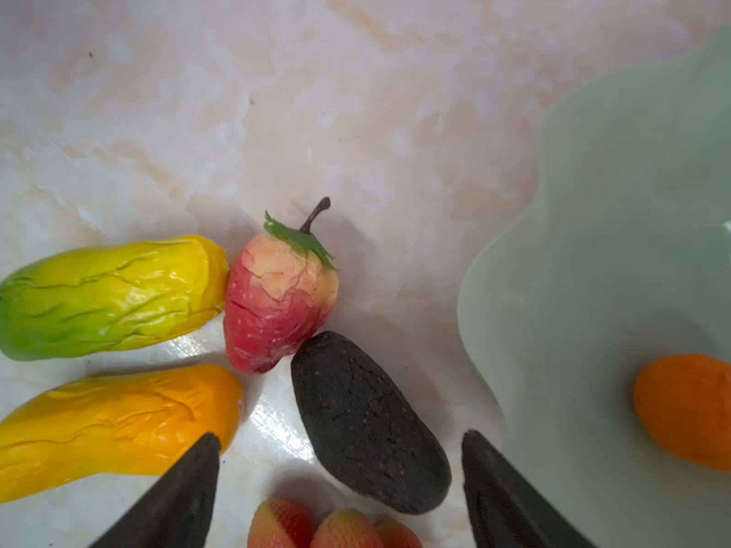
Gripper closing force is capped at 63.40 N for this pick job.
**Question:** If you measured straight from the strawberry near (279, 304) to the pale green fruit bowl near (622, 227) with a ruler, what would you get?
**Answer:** approx 188 mm

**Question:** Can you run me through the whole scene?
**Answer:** Wrinkled artificial-looking fruit lies on a pale marbled surface, including yellow elongated pieces, red strawberry-like ones and a dark oval one. A pale green bowl with a wavy rim is on the right with an orange item inside. Two dark gripper fingers show at the bottom edge.

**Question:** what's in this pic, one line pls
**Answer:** A wrist camera view of fake-looking fruit on a marbled surface next to a pale green wavy-edged bowl.

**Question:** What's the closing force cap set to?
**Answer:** 63.40 N

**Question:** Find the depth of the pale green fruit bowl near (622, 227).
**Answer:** 182 mm, roughly.

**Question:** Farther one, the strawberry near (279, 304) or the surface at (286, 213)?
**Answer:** The farther one is the surface at (286, 213).

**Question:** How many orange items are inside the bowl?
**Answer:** There is one in view.

